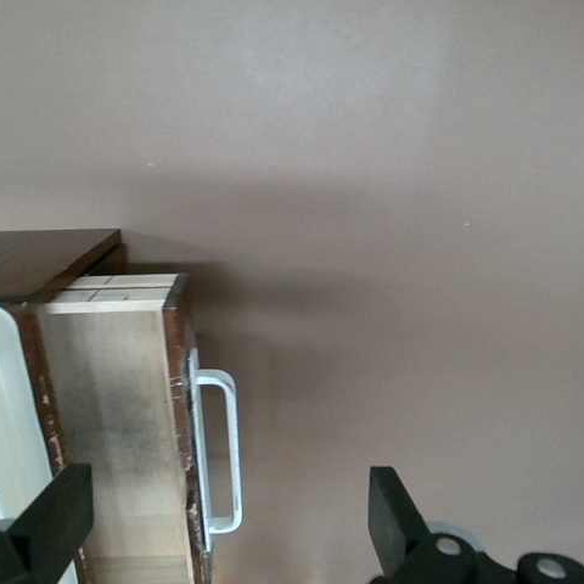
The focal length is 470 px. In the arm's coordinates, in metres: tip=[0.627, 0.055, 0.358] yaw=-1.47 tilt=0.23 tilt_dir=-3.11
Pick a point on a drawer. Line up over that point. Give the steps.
Drawer: pixel (112, 414)
Where the gripper would land: (253, 217)
Error right in the image: about -0.114 m
Error up in the image: about -0.126 m
Image right, in the arm's axes = (cos(yaw), sin(yaw)) = (cos(-1.47), sin(-1.47)) = (0.101, -0.995)
Image up, in the arm's axes = (-sin(yaw), cos(yaw)) = (0.995, 0.101)
Move = error right * image right + error up * image up = -0.114 * (0.101, -0.995) + (-0.126) * (0.995, 0.101) = (-0.137, 0.101) m
New position = tip + move = (0.627, 0.055) + (-0.137, 0.101) = (0.490, 0.156) m
Distance to move = sqrt((-0.137)^2 + 0.101^2) = 0.170 m
Lined up before the move (within 0.02 m)? 0.170 >= 0.02, so no
